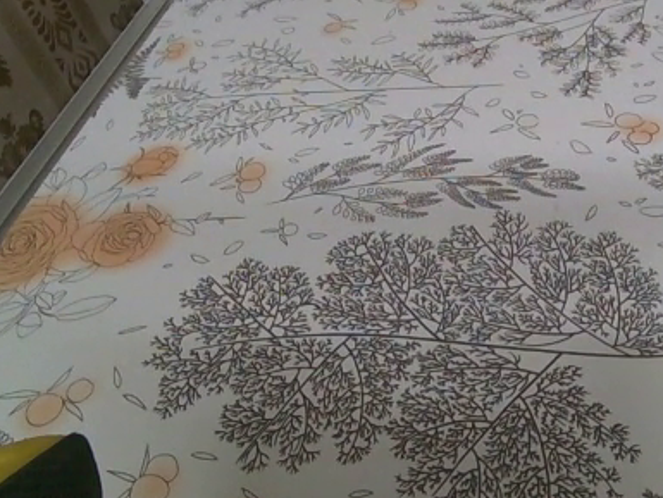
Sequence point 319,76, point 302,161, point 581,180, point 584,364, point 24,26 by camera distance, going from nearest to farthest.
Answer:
1. point 584,364
2. point 581,180
3. point 302,161
4. point 319,76
5. point 24,26

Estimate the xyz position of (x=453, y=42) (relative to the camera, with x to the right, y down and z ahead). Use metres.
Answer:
(0.055, -0.092, 0.291)

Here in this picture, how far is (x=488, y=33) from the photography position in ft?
0.953

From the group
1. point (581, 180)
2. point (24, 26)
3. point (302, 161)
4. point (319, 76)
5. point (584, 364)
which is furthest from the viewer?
point (24, 26)

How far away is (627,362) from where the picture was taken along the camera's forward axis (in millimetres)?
179

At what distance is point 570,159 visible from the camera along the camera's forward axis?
0.758 ft

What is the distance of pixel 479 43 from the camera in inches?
11.27

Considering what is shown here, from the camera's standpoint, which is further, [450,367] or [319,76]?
[319,76]

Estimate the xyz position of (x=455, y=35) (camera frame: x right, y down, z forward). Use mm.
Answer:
(56, -97, 295)

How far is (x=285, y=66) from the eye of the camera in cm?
30.7

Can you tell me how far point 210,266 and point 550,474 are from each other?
0.428 feet

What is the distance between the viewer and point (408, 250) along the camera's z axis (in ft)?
0.728

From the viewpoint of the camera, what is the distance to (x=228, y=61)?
1.052 feet

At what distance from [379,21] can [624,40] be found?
113 mm

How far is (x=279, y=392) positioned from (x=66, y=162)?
0.157m

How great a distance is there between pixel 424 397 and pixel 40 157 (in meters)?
0.254

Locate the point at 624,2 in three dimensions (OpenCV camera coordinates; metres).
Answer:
(0.131, -0.111, 0.283)

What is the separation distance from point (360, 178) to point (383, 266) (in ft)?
0.143

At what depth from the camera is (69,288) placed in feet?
0.811

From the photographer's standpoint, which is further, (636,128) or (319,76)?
(319,76)

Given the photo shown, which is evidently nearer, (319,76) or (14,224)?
(14,224)

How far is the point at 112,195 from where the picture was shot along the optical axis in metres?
0.275

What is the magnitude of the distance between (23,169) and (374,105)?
188mm
